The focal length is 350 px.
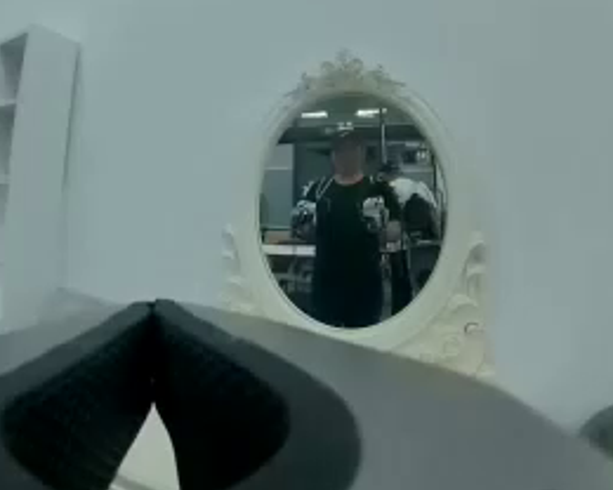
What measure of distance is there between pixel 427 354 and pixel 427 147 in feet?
1.518

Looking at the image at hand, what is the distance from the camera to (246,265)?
3.076 feet

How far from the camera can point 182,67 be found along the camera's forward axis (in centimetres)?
99.1

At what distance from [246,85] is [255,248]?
17.99 inches

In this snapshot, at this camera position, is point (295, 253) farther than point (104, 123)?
No

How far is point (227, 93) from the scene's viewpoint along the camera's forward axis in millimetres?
963

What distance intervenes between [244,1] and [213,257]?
78.9 cm

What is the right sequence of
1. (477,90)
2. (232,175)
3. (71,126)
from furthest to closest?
(71,126), (232,175), (477,90)

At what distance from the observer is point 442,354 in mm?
870

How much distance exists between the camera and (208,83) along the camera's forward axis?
97.6cm

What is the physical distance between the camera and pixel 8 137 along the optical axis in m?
1.034

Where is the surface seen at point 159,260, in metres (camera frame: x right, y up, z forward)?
(-0.446, -0.064, 1.076)

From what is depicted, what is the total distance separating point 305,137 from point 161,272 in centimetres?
59.8

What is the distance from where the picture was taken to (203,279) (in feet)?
3.413

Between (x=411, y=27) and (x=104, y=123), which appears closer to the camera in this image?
(x=411, y=27)

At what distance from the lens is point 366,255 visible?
3.072 feet

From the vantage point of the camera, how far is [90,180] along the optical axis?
113.1 cm

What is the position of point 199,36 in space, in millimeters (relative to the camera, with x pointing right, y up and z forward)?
(-304, 654, 968)

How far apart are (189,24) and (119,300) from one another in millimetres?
980

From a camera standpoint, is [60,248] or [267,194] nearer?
[267,194]

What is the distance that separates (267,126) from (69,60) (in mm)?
944

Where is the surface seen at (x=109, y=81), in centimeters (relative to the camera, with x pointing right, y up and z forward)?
(-70.1, 59.0, 107.6)

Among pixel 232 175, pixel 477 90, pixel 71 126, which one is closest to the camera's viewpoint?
pixel 477 90
